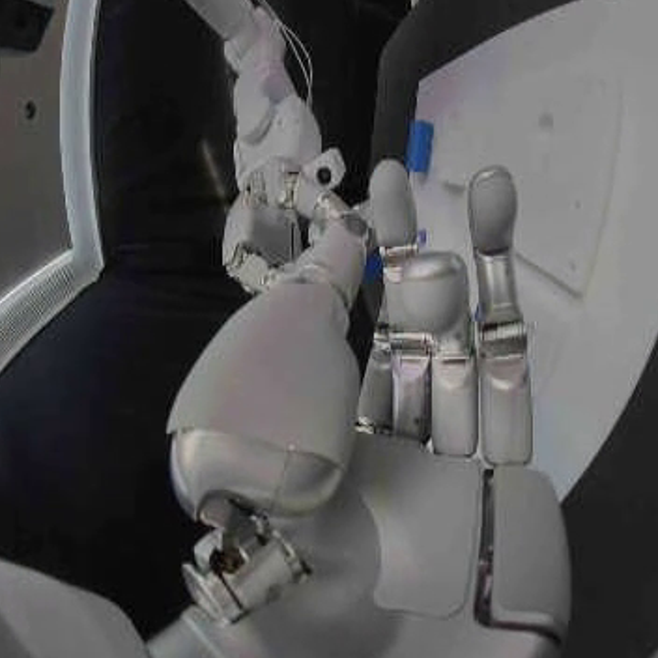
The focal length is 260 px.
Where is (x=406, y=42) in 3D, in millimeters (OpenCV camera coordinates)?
(152, -457, 357)

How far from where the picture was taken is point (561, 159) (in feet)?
0.365

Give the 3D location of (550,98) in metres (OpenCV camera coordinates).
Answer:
(0.161, -0.128, 0.106)

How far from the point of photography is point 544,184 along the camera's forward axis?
0.429ft

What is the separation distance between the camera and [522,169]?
0.151 metres

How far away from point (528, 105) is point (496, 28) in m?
0.089

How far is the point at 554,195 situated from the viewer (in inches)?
4.90

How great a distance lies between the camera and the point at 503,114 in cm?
16.0

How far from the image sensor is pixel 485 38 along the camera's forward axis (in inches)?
6.14

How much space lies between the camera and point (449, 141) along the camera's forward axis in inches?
10.21

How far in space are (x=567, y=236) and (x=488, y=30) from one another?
0.635 feet

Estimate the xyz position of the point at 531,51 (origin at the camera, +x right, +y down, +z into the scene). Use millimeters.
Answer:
(161, -170, 108)

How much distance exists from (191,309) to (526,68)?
4.336ft

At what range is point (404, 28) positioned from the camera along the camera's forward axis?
1.155 feet

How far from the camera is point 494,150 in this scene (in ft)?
0.595

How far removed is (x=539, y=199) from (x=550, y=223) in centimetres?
1.9

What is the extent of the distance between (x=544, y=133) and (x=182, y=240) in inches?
53.02
